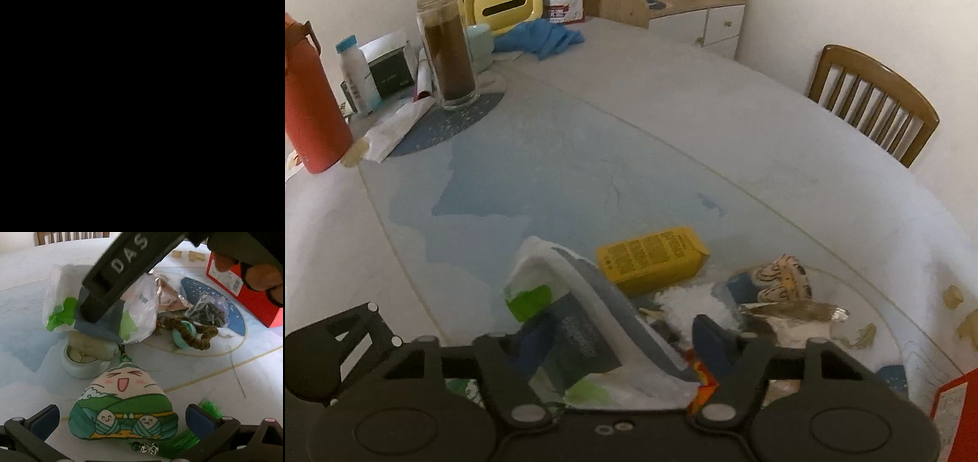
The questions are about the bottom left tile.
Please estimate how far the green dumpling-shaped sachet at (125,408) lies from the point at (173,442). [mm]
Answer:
From the green dumpling-shaped sachet at (125,408) to the point at (173,442) it is 62 mm.
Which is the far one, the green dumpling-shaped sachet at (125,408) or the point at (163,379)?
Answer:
Given the green dumpling-shaped sachet at (125,408) and the point at (163,379), the farther one from the lens is the point at (163,379).
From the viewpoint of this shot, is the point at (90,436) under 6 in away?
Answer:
Yes
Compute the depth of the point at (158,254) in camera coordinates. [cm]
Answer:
In camera coordinates, the point at (158,254) has a depth of 9.3 cm.
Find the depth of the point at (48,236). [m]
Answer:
Along the camera's viewing axis, the point at (48,236) is 0.972 m out.
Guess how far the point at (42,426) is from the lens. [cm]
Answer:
The point at (42,426) has a depth from the camera of 9.9 cm.
